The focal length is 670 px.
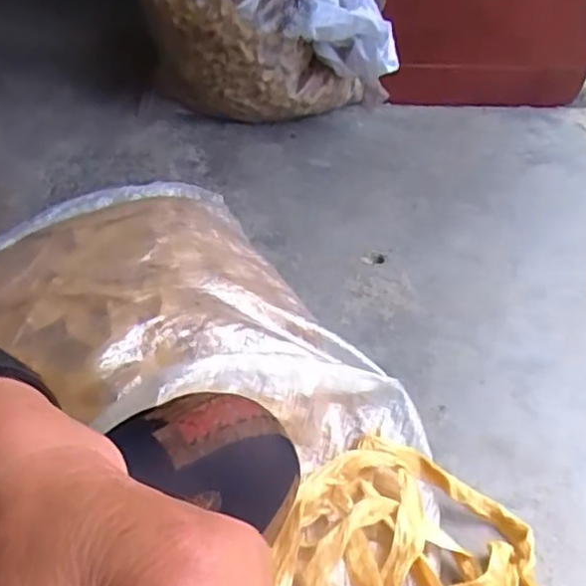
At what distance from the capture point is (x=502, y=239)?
1.190 m

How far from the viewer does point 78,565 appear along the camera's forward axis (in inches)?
6.36

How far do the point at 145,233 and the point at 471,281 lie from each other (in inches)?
21.16

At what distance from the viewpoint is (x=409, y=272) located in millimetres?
1085

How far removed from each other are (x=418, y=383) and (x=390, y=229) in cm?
34.4

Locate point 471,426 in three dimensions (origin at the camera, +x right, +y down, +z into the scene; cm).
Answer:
(23.0, 17.1, 88.1)

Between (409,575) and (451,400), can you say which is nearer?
(409,575)

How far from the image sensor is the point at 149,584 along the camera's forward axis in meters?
0.154

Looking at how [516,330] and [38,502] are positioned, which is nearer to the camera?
[38,502]

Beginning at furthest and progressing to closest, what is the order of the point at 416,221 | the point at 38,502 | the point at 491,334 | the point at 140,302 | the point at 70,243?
the point at 416,221 → the point at 491,334 → the point at 70,243 → the point at 140,302 → the point at 38,502

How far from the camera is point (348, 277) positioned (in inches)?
42.39

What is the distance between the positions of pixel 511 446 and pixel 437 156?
65.0 centimetres

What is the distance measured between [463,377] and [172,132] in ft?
2.530

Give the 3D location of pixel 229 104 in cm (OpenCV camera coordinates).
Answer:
(-13.2, -38.9, 135.3)

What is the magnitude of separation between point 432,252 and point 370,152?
0.993 feet

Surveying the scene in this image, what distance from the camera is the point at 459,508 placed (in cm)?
78.8

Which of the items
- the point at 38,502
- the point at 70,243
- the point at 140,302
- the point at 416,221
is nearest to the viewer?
the point at 38,502

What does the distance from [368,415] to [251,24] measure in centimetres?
82.1

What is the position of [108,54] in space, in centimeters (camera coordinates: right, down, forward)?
(-44.6, -57.9, 156.9)

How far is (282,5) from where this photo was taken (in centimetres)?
121.2

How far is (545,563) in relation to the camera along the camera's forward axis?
0.756m

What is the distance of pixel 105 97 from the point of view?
153.3cm

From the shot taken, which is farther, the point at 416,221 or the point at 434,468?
the point at 416,221
